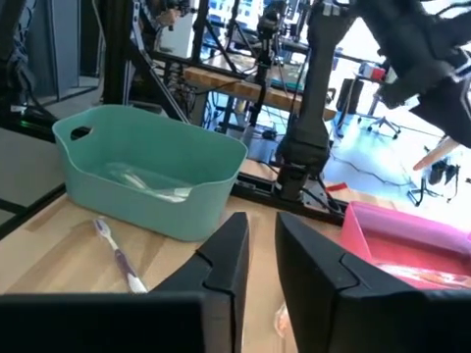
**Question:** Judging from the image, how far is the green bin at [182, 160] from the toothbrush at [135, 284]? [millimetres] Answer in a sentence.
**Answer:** distance from the green bin at [182, 160] to the toothbrush at [135, 284] is roughly 264 mm

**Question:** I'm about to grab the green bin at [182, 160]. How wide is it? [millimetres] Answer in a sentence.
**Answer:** For the green bin at [182, 160], the width is 249 mm.

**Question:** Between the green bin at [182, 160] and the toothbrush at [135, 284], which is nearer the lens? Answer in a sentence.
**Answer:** Depth-wise, of the toothbrush at [135, 284] and the green bin at [182, 160], the nearer is the toothbrush.

